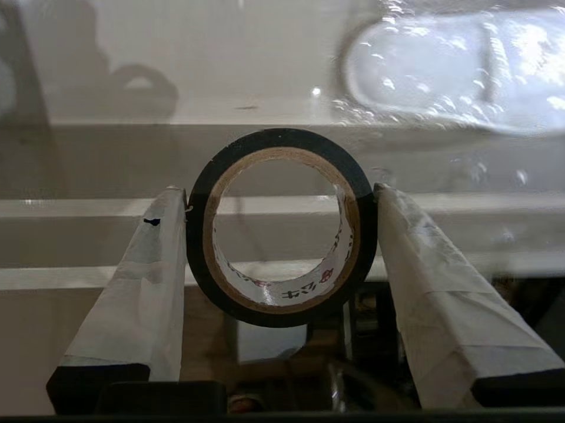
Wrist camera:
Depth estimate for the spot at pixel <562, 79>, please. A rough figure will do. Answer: Around 0.41 meters
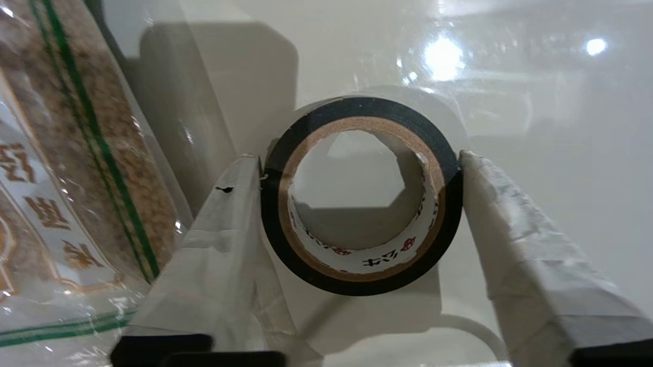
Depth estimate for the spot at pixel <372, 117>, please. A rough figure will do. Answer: Around 0.10 meters
